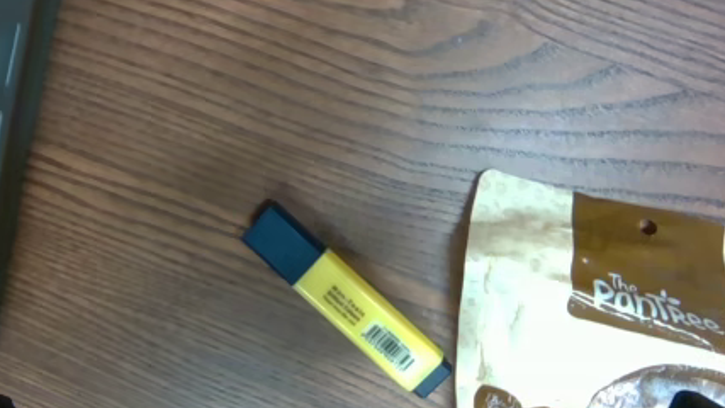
Seen from the camera, pixel <107, 300> lies at a depth of 0.269 metres.
The range from the camera to pixel <685, 204> is 0.265 metres.
The camera sees pixel <588, 172> at a depth of 0.263 metres.
From the lens, pixel <167, 354> is about 0.271 metres away.
In camera coordinates, pixel <491, 75> has a depth of 0.260 metres.
Pixel <248, 102> lies at roughly 0.261 metres from the camera.
The distance from pixel <167, 354> to pixel <685, 204> is 0.258 metres.
The z-distance from the camera to pixel <230, 84> is 0.260 metres.
